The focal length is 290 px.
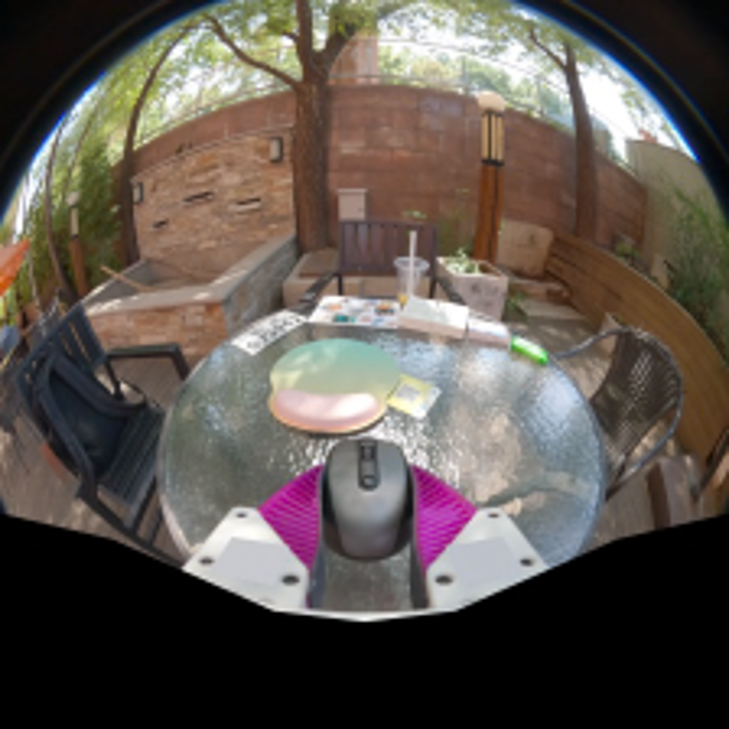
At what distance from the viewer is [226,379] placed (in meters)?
0.490

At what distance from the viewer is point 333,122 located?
2.392 metres

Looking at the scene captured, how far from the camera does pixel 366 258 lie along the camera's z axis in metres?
1.326

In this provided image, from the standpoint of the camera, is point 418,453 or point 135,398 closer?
point 418,453

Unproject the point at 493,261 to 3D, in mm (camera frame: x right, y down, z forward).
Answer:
(1107, -879, 2178)

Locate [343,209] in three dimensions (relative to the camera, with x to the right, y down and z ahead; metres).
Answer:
(-0.251, -1.785, 2.967)

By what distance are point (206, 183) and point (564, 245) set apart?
4.506 metres

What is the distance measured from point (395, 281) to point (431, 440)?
6.780 ft

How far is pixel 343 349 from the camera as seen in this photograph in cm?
56.2

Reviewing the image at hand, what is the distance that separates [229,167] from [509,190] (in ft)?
11.352

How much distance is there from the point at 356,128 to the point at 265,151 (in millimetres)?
1085

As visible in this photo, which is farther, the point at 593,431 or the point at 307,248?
the point at 307,248

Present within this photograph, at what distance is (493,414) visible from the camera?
422 mm

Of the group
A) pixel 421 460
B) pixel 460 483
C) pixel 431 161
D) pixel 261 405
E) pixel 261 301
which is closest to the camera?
pixel 460 483

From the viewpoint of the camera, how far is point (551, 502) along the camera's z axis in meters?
0.282

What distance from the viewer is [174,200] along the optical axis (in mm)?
2636

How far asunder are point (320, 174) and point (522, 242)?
262.0 centimetres

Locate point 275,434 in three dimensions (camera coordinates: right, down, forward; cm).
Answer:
(-13.1, 10.3, 39.2)

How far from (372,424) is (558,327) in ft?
8.862

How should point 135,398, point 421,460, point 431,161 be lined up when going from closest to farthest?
point 421,460 < point 135,398 < point 431,161

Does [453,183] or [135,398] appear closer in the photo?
[135,398]

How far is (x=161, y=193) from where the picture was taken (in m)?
2.545

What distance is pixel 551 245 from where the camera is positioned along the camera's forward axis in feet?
9.612
